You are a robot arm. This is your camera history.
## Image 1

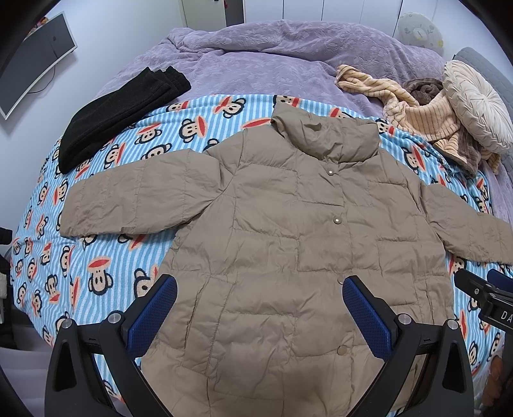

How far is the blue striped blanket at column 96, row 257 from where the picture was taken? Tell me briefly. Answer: 30 cm or so.
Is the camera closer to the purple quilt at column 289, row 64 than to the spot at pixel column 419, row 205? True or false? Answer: false
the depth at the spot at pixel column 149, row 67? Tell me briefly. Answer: 58 cm from the camera.
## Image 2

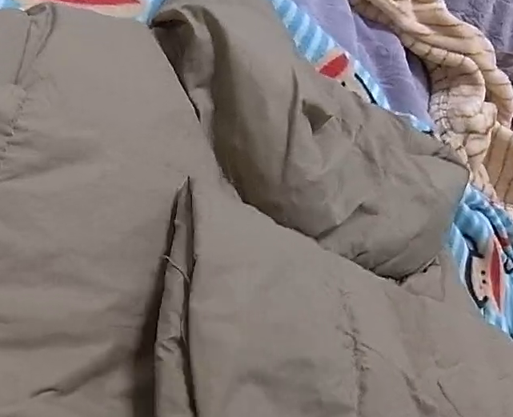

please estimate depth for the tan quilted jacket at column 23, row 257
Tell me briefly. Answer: About 13 cm from the camera.
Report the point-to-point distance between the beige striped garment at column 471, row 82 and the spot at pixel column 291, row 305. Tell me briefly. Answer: It's about 47 cm.
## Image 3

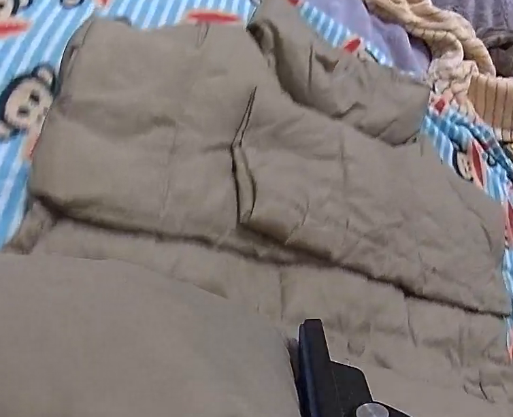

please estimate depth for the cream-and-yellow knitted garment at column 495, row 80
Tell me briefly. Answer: Depth: 64 cm.
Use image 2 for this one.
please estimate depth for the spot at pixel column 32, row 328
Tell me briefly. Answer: That's 12 cm.
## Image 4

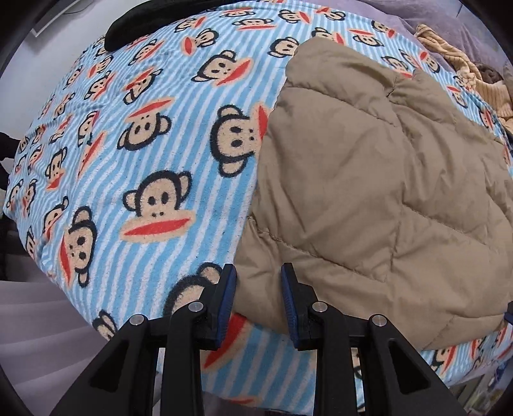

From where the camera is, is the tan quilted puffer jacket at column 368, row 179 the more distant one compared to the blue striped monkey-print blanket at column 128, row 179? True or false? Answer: false
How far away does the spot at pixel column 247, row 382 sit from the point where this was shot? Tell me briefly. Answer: Close to 12 cm.
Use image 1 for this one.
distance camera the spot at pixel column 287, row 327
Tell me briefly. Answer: Maybe 23 cm.
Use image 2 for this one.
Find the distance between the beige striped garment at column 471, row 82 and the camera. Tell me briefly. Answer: It's 53 cm away.
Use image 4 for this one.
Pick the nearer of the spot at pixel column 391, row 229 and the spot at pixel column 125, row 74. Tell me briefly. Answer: The spot at pixel column 391, row 229 is in front.
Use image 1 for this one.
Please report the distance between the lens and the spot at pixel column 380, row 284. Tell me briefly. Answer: The camera is 26 cm from the spot at pixel column 380, row 284.
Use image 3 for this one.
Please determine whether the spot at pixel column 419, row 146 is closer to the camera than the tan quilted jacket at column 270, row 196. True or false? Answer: false
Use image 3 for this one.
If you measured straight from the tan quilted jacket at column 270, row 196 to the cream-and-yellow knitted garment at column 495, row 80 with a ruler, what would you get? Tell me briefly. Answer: They're about 57 cm apart.
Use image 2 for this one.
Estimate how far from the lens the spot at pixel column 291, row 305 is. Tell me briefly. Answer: The camera is 18 cm from the spot at pixel column 291, row 305.
